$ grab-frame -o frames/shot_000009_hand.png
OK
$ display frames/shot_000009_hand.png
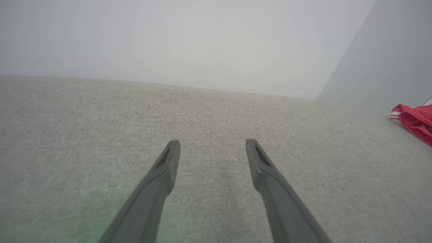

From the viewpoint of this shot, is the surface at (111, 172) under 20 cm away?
yes

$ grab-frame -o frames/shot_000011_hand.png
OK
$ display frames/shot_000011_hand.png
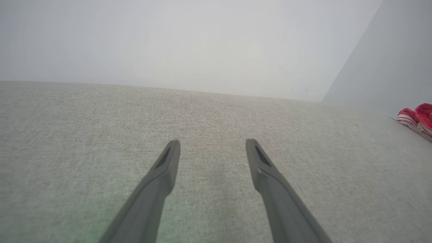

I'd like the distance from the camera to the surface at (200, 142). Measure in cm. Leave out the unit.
16.4

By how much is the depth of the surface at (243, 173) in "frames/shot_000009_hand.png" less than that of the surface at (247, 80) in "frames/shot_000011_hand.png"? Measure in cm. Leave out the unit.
38.4

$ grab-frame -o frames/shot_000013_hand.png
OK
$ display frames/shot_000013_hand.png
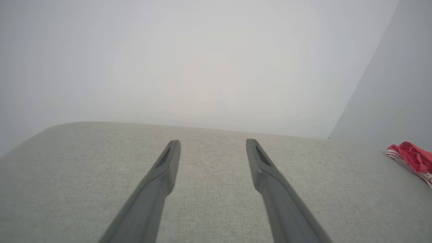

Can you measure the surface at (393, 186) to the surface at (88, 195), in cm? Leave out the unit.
48.1

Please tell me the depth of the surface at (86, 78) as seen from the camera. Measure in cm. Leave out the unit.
48.1

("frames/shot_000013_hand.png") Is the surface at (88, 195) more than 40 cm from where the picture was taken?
no

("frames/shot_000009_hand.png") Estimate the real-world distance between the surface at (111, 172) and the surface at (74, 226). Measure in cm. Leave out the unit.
3.7

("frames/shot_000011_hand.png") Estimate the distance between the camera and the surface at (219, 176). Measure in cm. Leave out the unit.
13.6

